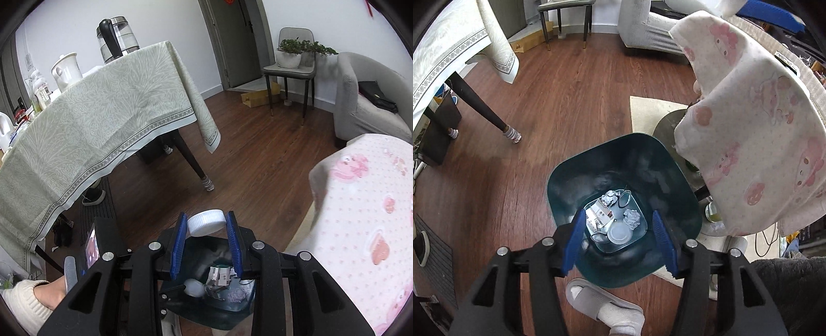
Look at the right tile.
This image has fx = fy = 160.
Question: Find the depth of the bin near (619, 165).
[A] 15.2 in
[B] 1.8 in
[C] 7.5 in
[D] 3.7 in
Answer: A

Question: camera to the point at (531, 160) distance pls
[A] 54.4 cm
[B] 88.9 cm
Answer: A

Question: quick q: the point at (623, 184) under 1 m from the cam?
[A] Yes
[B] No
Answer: A

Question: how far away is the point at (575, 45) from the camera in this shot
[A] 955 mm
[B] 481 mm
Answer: A

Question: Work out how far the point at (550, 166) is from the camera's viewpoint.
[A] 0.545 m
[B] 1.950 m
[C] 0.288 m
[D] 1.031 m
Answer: A

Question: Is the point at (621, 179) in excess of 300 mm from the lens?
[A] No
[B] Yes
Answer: B

